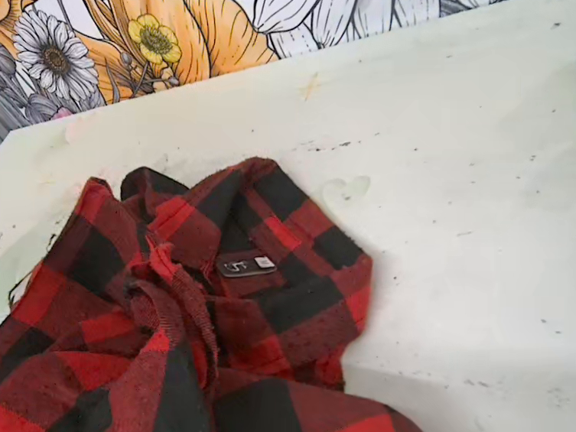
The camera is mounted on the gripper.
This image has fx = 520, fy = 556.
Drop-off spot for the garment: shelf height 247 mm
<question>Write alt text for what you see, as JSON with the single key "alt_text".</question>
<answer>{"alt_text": "A crumpled red and black plaid garment on a scuffed white surface, with a floral print along the top edge."}</answer>
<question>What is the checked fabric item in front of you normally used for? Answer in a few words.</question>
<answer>Wearing as clothing</answer>
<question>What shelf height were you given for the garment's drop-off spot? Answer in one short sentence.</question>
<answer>The shelf height is 247 mm.</answer>
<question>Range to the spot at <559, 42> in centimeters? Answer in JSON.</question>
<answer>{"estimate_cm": 37.3}</answer>
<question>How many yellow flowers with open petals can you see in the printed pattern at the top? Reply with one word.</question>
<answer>One</answer>
